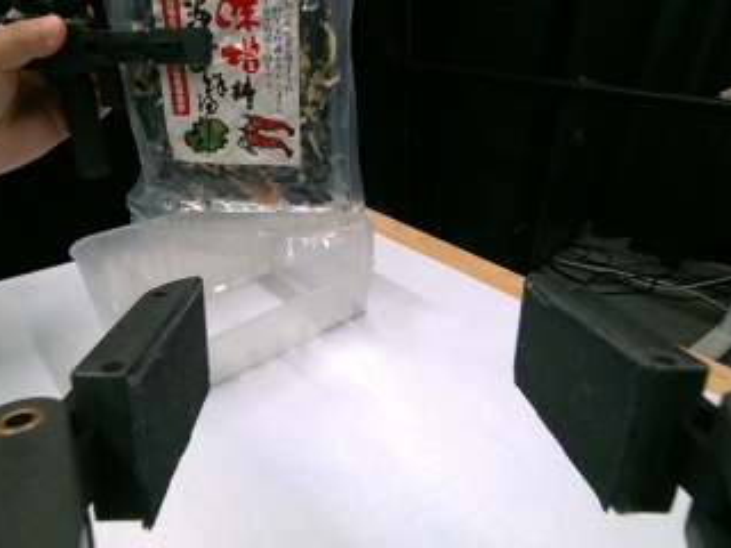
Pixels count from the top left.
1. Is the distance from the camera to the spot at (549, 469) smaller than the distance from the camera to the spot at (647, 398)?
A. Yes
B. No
B. No
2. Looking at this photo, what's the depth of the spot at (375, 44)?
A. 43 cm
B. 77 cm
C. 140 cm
C. 140 cm
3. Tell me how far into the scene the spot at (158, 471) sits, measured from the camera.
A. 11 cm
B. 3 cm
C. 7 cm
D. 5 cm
C. 7 cm
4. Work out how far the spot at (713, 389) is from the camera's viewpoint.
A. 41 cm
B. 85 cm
A. 41 cm
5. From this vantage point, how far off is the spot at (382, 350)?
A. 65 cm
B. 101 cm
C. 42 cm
C. 42 cm
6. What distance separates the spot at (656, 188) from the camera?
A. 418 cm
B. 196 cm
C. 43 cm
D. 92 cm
B. 196 cm
